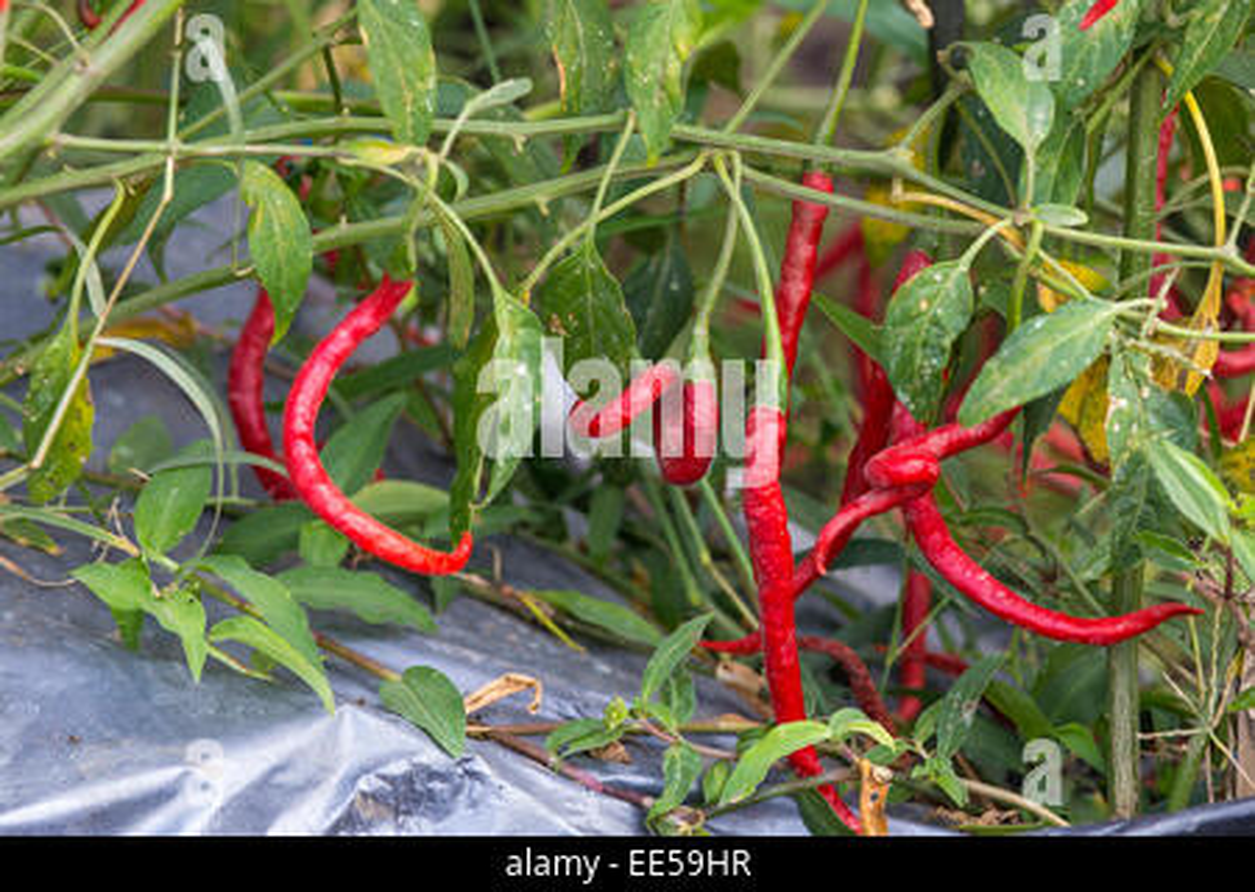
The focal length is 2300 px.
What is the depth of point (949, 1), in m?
0.950
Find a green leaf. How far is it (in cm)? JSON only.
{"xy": [514, 388], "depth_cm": 71.8}
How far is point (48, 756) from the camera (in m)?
0.730
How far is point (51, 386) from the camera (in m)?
0.738
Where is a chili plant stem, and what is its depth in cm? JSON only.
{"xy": [1130, 575], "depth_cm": 82.9}
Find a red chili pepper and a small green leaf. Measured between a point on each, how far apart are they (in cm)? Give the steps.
Red chili pepper: at (313, 464), depth ≈ 76.5 cm
Small green leaf: at (46, 411), depth ≈ 74.2 cm
Difference in the image plane ≈ 8.5 cm
Depth difference = 76.5 - 74.2 = 2.3 cm
Distance = √(difference in the image plane² + depth difference²) = √(8.5² + 2.3²) = 8.8 cm
